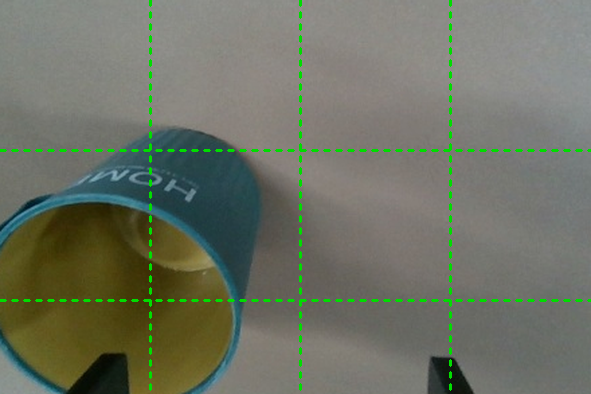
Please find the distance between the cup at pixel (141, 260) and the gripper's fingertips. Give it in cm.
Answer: 12.3
